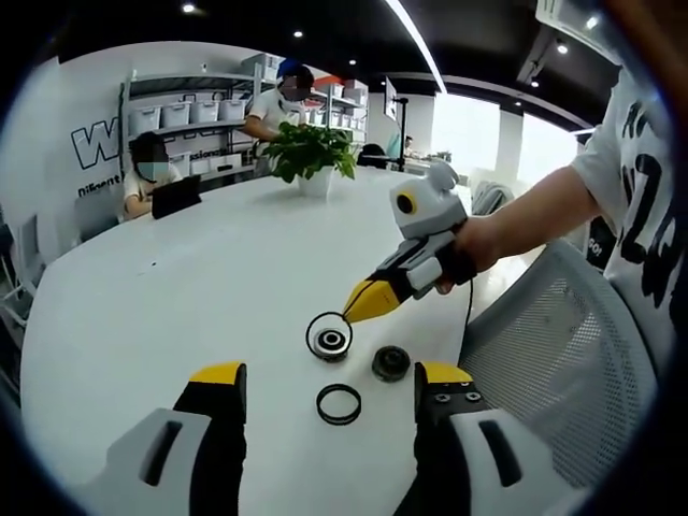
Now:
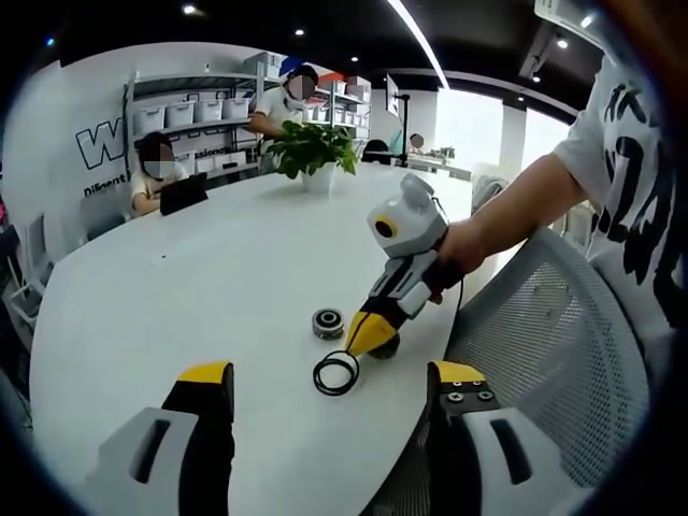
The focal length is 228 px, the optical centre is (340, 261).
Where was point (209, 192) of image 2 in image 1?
[202, 195]
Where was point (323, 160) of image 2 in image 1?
[320, 164]
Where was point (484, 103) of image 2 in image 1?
[481, 108]
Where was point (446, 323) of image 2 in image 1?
[455, 339]
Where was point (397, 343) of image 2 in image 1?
[407, 364]
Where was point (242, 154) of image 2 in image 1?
[237, 156]
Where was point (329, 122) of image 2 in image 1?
[326, 125]
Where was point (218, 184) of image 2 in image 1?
[212, 187]
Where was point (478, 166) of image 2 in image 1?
[476, 171]
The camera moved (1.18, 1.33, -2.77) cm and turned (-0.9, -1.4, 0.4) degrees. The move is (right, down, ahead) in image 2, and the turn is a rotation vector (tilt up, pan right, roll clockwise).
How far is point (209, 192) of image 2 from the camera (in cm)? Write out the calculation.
Same point in image 1: (202, 195)
Lens distortion: too large to triangulate
Depth ≈ 97.3 cm
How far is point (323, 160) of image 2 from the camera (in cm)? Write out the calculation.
Same point in image 1: (320, 164)
Lens distortion: too large to triangulate
Depth ≈ 80.4 cm
